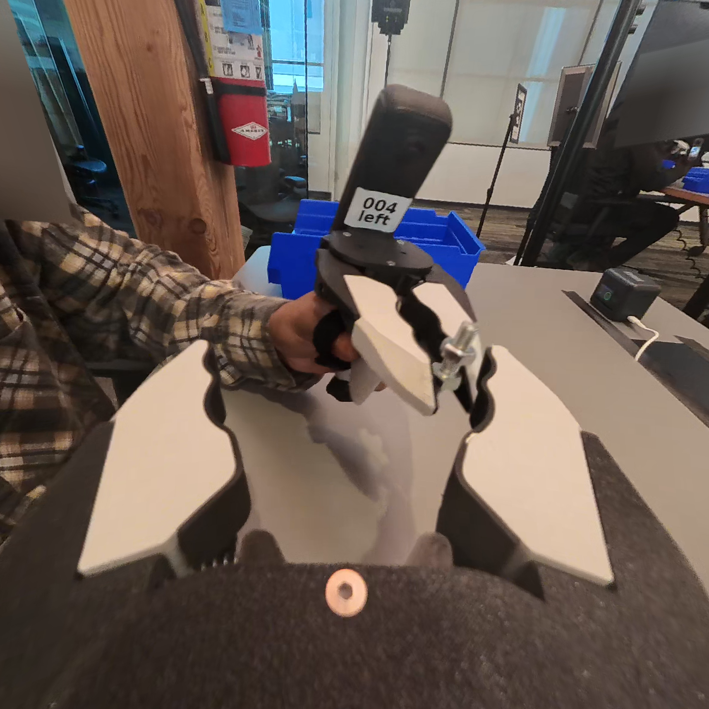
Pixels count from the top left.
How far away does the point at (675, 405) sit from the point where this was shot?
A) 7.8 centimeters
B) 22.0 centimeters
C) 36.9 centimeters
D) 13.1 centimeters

C

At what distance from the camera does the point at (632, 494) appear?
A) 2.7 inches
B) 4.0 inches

A

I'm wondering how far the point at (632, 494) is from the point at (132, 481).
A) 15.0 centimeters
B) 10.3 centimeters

B

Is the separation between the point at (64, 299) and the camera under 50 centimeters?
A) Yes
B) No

A

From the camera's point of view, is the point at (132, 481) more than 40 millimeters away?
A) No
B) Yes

B

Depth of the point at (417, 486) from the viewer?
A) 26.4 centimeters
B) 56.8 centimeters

A

